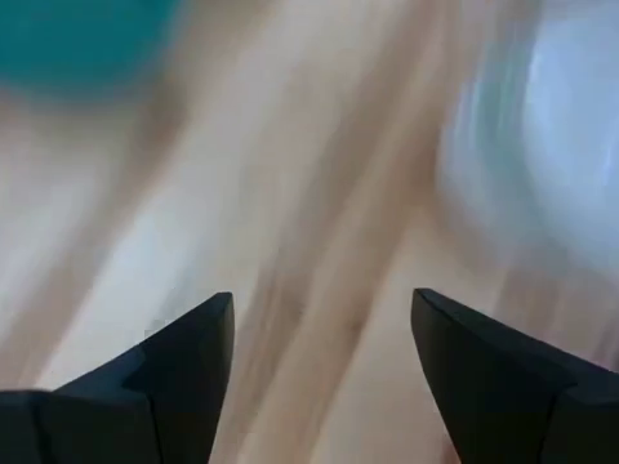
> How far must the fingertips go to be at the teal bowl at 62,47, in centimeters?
27
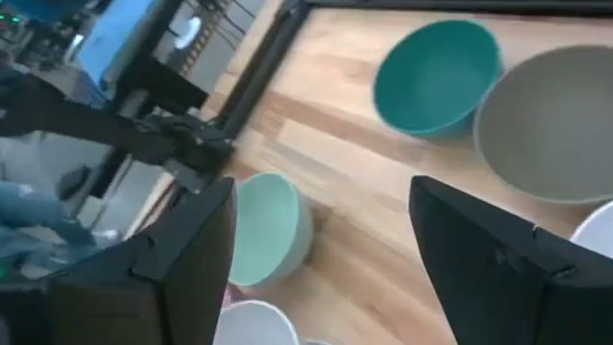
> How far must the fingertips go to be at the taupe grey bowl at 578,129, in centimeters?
38
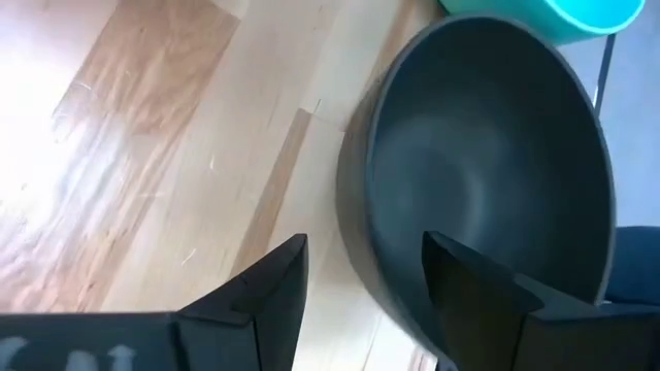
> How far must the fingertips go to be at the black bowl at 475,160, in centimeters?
11
